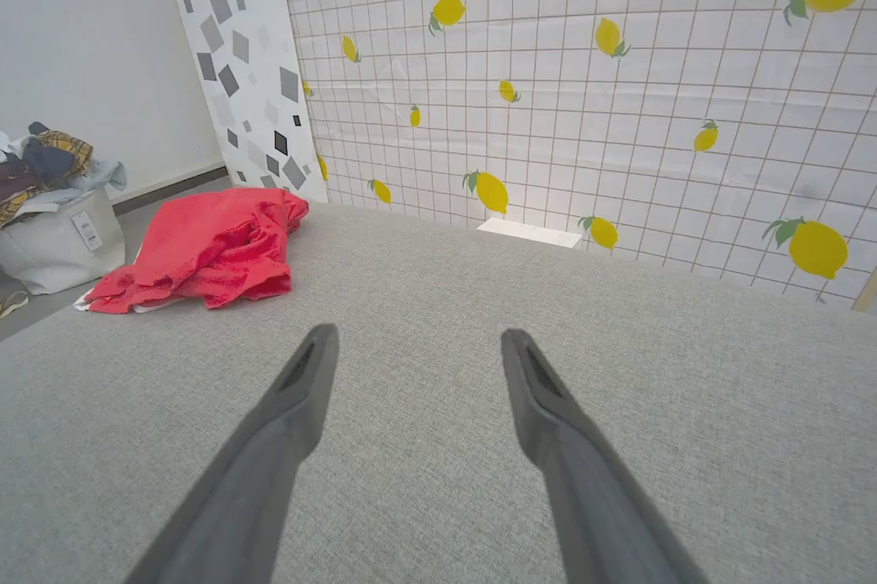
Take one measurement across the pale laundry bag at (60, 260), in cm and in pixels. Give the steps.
Real size ≈ 22.5 cm
Opposite edges: (40, 213), (72, 287)
Apparent size = √((72 - 40)² + (287 - 213)²) = 81 px
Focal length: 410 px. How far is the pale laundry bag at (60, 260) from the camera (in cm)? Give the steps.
Depth = focal length × real size / apparent size = 410 × 22.5 / 81 = 113.9 cm
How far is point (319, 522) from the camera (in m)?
0.188
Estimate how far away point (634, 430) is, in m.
0.201
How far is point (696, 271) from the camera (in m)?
0.713
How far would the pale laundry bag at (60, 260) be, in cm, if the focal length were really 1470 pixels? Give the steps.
Depth = focal length × real size / apparent size = 1470 × 22.5 / 81 = 408.3 cm
